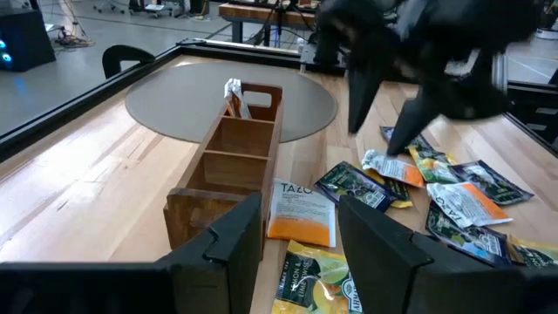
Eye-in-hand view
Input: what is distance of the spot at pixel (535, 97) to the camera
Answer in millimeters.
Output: Roughly 585 millimeters.
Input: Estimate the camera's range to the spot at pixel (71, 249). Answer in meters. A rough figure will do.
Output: Roughly 0.24 meters.
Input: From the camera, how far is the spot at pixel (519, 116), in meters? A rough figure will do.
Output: Roughly 0.60 meters.
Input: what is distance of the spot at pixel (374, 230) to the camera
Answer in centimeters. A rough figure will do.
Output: Roughly 7 centimeters.
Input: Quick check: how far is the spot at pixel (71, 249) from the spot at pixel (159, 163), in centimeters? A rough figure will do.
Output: Roughly 13 centimeters.
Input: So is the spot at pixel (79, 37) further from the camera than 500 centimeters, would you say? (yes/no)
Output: No.
